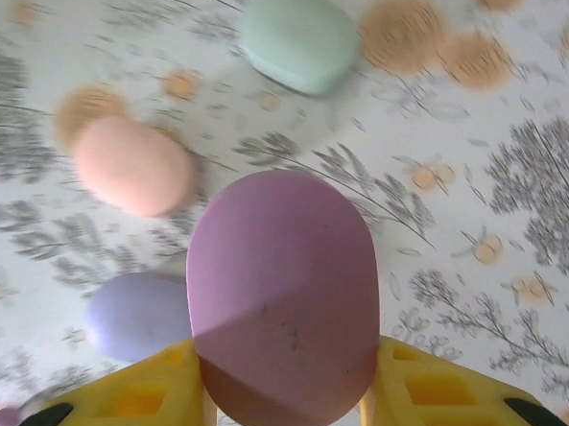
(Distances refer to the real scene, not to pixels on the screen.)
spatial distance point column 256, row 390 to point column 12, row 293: 0.184m
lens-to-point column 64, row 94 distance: 0.206m
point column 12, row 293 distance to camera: 0.197m
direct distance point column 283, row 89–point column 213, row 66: 0.040m
